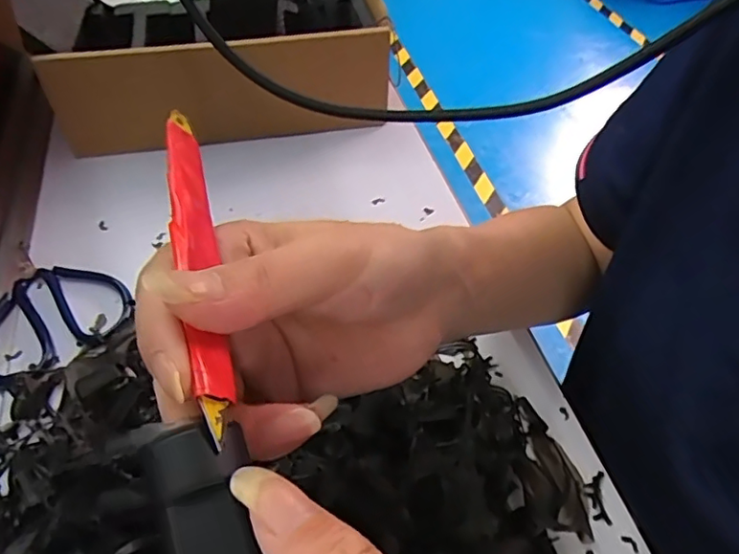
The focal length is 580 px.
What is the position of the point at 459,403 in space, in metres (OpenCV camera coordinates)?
(0.045, 0.062, 0.288)

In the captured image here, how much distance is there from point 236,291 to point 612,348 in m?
0.227

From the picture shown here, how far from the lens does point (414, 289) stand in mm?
193

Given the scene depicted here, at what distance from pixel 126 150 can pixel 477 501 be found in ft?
1.261

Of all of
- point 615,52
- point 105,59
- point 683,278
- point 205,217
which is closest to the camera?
point 205,217

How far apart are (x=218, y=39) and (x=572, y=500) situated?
265 mm

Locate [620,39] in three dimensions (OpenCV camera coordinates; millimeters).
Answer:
(953, -901, 2181)

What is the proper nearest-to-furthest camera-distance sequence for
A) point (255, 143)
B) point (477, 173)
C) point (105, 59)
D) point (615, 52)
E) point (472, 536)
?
1. point (472, 536)
2. point (105, 59)
3. point (255, 143)
4. point (477, 173)
5. point (615, 52)

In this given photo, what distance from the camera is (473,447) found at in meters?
0.267

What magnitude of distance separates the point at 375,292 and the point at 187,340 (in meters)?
0.060

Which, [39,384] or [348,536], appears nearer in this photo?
[348,536]

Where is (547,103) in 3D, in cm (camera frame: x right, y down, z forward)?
(7.1, -6.9, 23.0)

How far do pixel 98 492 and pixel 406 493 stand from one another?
0.380 feet

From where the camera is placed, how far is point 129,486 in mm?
215

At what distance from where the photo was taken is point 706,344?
0.226 m

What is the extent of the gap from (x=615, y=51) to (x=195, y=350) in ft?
7.805

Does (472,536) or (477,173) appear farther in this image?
(477,173)

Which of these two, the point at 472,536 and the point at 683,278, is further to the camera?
the point at 683,278

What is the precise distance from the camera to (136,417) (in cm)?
28.5

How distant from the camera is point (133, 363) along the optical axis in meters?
0.318

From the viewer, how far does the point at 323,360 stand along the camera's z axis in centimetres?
20.7

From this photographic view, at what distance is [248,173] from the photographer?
44.3 cm

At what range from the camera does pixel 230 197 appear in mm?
428
